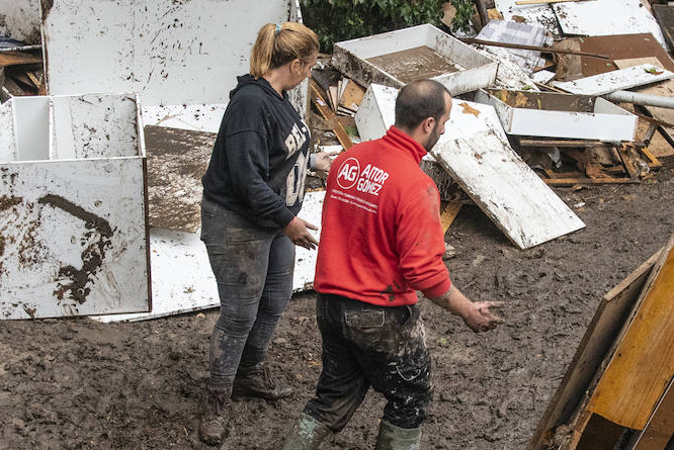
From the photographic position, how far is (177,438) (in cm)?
477

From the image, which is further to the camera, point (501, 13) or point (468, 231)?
point (501, 13)

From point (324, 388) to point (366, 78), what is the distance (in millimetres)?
4316

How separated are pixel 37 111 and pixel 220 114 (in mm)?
1385

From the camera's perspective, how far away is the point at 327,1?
28.6ft

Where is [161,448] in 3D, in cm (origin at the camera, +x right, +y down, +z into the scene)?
(-79, 102, 469)

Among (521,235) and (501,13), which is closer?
(521,235)

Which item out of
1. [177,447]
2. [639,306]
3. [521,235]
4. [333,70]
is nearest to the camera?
[639,306]

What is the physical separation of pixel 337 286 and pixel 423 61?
477 centimetres

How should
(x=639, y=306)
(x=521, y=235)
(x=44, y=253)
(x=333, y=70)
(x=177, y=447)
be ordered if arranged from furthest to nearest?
(x=333, y=70)
(x=521, y=235)
(x=44, y=253)
(x=177, y=447)
(x=639, y=306)

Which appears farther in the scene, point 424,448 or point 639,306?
point 424,448

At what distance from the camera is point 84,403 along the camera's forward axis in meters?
4.94

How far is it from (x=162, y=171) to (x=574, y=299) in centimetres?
270

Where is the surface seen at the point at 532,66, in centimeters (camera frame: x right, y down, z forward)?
(171, -138, 890)

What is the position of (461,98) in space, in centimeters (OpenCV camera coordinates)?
(96, -97, 784)

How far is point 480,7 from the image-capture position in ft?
31.2

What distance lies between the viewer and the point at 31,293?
5.65 metres

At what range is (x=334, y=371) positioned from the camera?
13.1 feet

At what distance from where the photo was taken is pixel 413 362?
153 inches

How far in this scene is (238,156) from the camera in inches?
168

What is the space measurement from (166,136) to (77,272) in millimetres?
1573

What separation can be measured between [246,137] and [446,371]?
1905mm

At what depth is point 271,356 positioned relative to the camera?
5.57m
